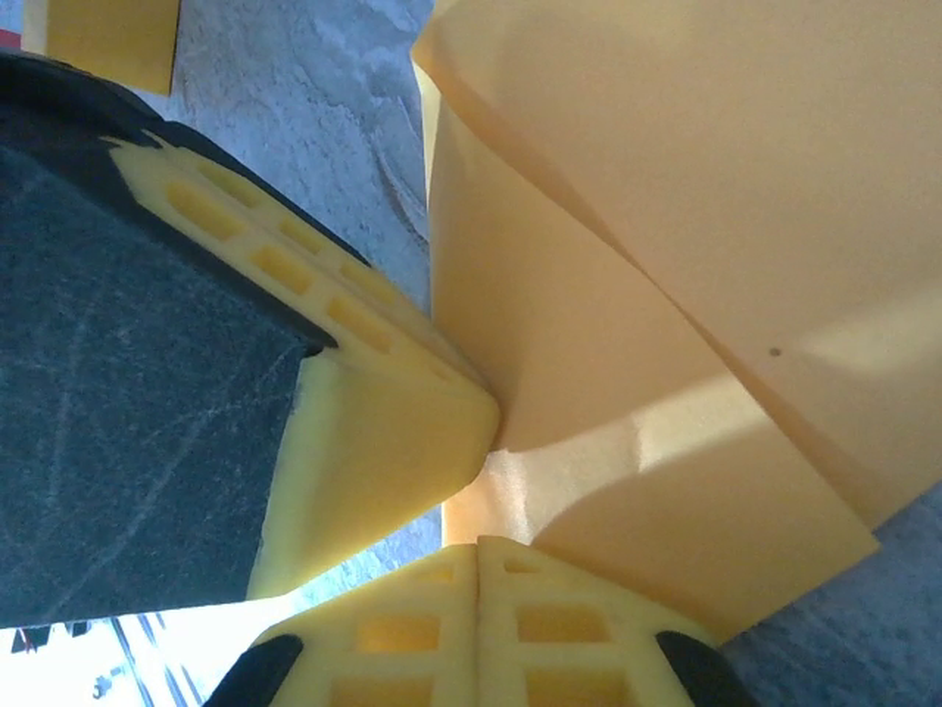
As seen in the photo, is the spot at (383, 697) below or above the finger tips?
below
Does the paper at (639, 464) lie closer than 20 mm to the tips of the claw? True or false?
false
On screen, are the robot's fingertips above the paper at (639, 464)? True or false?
false
